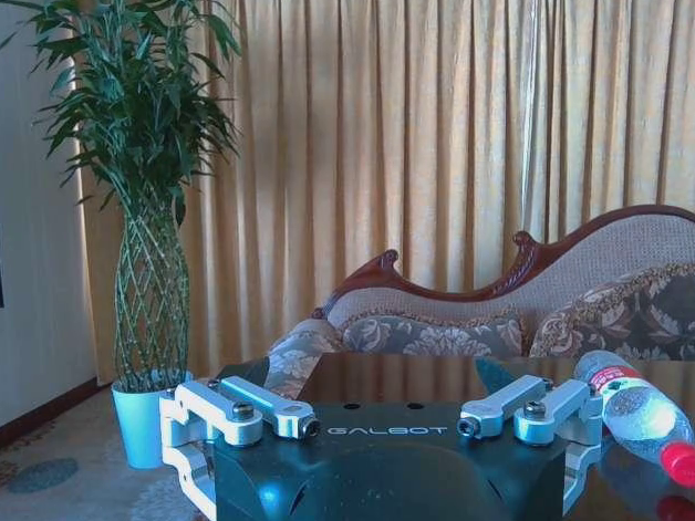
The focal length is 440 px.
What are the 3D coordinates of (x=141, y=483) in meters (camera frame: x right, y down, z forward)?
(-0.821, 0.891, 1.720)

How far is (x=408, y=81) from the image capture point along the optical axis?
2.327 meters

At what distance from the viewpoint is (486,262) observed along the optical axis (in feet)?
7.754

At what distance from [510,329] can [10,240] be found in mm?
2313

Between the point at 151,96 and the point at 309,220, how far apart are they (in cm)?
103.3

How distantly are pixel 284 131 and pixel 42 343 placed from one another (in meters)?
1.710

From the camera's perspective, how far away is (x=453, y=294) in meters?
1.882

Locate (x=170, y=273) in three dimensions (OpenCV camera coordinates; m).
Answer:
(-0.743, 0.056, 1.840)

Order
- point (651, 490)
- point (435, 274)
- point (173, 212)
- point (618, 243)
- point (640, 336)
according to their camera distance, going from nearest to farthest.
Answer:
point (651, 490)
point (640, 336)
point (618, 243)
point (173, 212)
point (435, 274)

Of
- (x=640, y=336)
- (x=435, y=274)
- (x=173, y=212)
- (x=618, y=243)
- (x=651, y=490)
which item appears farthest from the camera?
(x=435, y=274)

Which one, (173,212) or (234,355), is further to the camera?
(234,355)

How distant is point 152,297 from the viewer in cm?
185.8

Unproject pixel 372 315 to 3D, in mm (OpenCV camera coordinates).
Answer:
(96, 212, 1670)

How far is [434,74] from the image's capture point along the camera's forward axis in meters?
2.303

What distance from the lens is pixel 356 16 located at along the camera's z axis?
2.325m

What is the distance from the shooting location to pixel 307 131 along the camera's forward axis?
2.414 m

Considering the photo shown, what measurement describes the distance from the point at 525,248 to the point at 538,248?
5.6 centimetres

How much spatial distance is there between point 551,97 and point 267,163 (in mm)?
1561

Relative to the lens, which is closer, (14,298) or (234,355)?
(14,298)

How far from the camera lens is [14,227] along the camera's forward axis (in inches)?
83.58

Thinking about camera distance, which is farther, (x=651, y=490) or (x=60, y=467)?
(x=60, y=467)

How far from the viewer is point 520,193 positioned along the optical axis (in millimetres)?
2311

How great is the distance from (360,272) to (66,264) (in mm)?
1720
